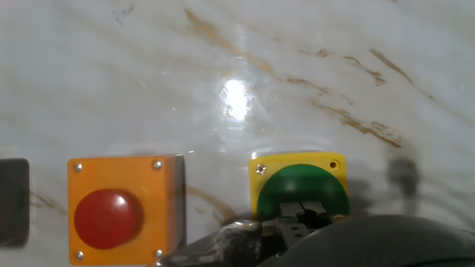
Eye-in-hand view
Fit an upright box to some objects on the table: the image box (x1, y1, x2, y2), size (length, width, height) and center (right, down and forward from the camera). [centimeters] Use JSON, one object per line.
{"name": "orange box red button", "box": [68, 156, 185, 265], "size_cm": [7.7, 7.4, 8.8], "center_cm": [-8.5, 5.6, 26.6]}

